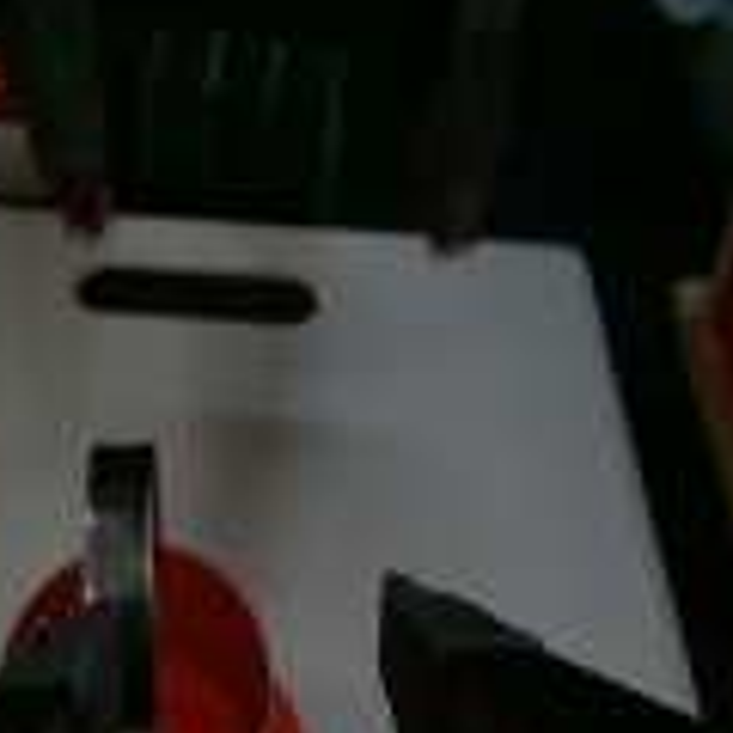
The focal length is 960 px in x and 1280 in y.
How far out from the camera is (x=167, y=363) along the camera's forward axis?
298mm

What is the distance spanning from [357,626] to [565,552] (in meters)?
0.06

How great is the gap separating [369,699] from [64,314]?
14.4 cm

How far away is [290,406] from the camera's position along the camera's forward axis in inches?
11.53

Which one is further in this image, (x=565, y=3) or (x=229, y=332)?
(x=565, y=3)

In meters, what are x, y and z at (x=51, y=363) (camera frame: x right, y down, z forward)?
(-0.098, -0.001, 0.291)

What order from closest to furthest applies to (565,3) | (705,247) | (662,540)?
(662,540) < (705,247) < (565,3)

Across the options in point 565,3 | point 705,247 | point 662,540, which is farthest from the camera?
point 565,3

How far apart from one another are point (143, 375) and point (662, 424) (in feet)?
0.52

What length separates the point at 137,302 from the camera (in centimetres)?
31.4

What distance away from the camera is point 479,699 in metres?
0.11

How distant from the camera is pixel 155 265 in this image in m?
0.33

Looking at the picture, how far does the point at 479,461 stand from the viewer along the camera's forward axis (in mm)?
288

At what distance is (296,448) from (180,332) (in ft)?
0.17

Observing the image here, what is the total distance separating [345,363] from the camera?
30.8 centimetres

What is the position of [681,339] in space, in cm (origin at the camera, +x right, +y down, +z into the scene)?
(9.9, -0.5, 33.0)

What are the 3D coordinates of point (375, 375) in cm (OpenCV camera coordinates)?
(0.2, 0.3, 30.6)

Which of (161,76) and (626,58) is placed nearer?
(161,76)

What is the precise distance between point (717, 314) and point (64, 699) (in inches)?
10.45

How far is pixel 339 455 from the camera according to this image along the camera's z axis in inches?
11.14

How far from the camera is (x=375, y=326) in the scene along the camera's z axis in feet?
1.05

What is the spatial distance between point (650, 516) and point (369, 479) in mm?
79
